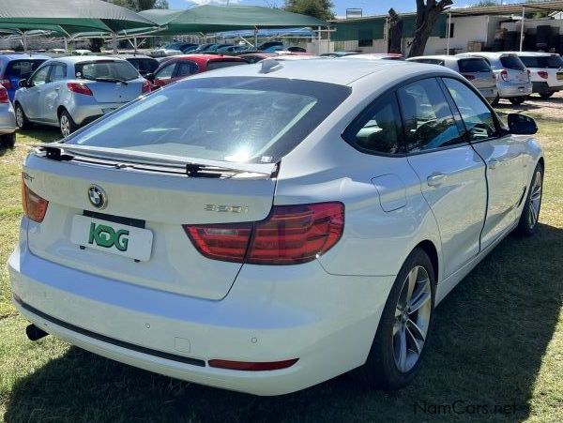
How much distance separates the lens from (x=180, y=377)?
8.09ft

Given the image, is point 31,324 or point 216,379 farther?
point 31,324

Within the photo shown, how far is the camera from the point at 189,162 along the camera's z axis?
8.24 feet

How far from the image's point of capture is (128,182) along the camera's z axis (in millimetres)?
2494

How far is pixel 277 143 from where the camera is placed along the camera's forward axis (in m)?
2.74

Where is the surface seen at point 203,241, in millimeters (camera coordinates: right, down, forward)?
(-309, 119, 2385)

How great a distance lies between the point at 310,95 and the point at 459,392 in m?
1.70

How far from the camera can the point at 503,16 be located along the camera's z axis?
36562mm

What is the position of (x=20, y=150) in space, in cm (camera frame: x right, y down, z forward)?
(-442, -103, 1022)

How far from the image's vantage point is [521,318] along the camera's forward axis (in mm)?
3938

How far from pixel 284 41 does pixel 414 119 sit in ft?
150

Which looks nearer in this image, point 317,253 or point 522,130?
point 317,253

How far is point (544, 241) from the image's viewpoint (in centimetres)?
542

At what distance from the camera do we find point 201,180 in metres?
2.40

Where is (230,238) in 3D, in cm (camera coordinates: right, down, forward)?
(-20, 11, 236)

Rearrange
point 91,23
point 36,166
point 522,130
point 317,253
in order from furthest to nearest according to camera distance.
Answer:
point 91,23
point 522,130
point 36,166
point 317,253

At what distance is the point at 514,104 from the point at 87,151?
18016mm

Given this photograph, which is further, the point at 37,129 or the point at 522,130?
the point at 37,129

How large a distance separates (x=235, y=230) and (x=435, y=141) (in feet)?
5.58

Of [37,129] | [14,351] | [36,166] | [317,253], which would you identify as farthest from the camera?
[37,129]

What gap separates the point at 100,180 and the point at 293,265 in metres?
0.90

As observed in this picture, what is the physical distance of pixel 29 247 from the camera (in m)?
2.93

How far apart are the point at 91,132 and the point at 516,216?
3396 millimetres
